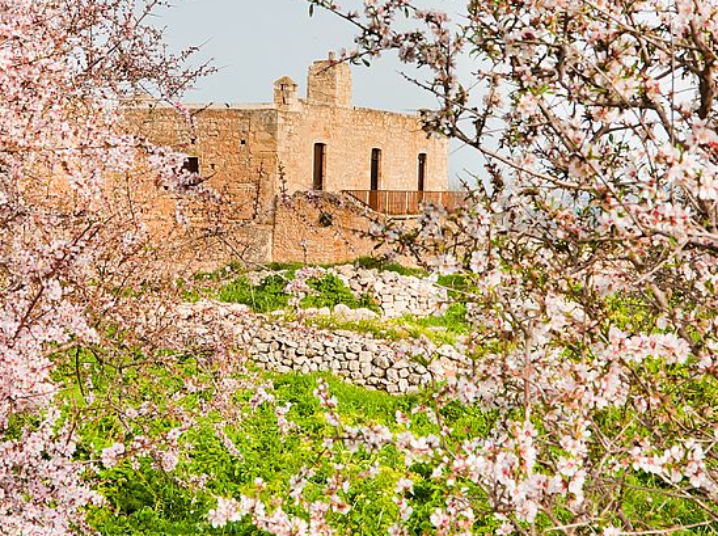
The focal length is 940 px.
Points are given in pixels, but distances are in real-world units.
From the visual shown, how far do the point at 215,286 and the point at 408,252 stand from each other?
317 centimetres

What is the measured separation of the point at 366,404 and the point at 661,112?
629 centimetres

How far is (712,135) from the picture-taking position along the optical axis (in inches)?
96.8

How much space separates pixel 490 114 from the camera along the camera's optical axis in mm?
3280

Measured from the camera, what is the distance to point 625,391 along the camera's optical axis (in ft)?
8.97

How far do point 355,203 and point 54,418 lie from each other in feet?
6.89

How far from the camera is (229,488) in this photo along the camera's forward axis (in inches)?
235

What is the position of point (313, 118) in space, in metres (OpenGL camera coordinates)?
(-1.04, 3.43, -21.47)

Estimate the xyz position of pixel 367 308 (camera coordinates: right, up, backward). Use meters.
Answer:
(0.11, -0.54, -12.70)

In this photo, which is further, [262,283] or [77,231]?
[262,283]

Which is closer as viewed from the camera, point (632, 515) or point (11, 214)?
point (11, 214)

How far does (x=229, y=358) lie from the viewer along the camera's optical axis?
5289 mm

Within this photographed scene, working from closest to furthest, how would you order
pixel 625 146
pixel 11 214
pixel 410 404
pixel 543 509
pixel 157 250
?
pixel 543 509, pixel 625 146, pixel 11 214, pixel 157 250, pixel 410 404

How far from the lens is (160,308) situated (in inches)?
204

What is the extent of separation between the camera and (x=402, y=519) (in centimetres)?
306

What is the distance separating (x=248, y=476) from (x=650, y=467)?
4.02m

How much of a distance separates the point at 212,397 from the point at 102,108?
175 centimetres

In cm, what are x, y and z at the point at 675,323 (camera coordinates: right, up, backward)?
(96, -16, -298)

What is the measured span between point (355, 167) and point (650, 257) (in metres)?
20.4

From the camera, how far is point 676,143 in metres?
2.58

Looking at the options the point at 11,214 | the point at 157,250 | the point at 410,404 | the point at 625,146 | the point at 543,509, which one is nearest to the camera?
the point at 543,509

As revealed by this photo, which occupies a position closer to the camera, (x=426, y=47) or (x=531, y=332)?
(x=531, y=332)

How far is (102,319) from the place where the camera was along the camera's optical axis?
431 cm
